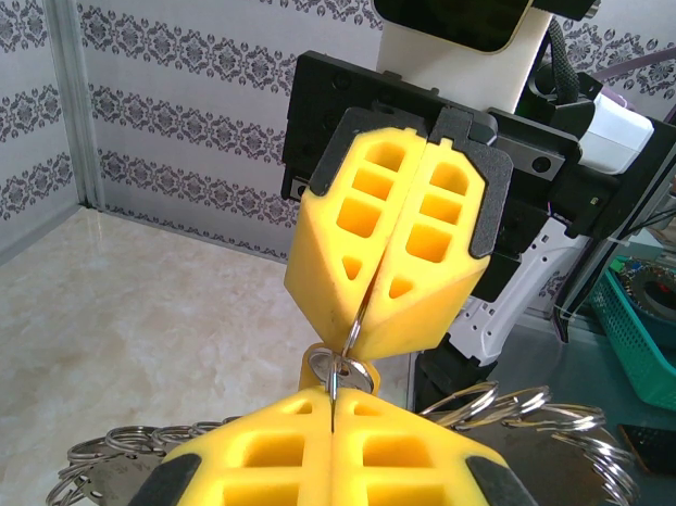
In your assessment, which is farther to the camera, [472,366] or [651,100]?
[651,100]

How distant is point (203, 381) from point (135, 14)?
61.9cm

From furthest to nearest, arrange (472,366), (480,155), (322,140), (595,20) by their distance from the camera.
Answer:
(595,20)
(472,366)
(322,140)
(480,155)

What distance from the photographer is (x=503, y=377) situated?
0.720m

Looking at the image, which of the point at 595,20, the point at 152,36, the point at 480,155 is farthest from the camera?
the point at 152,36

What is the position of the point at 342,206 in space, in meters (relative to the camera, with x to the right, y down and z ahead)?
(0.001, -0.012, 0.113)

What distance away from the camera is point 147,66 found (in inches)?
29.98

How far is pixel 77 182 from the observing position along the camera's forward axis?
0.896 m

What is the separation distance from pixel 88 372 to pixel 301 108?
0.581 meters

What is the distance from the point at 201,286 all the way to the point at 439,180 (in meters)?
0.697

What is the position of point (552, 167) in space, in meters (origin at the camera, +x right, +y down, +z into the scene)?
(0.076, -0.030, 0.152)

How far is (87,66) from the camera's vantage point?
2.560ft

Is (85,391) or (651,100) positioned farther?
(651,100)

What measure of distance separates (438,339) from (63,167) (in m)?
0.956

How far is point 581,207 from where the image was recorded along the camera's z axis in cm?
44.0

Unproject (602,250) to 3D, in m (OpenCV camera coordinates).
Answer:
(0.466, -0.005, 0.756)

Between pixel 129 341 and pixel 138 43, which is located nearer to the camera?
pixel 129 341

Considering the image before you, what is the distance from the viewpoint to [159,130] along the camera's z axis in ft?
2.716

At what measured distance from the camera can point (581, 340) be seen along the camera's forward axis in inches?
33.00

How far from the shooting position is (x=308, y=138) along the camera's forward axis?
16.1 cm

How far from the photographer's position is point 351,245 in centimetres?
10.5

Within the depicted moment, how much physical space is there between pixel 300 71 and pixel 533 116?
153mm

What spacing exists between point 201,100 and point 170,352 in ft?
1.488
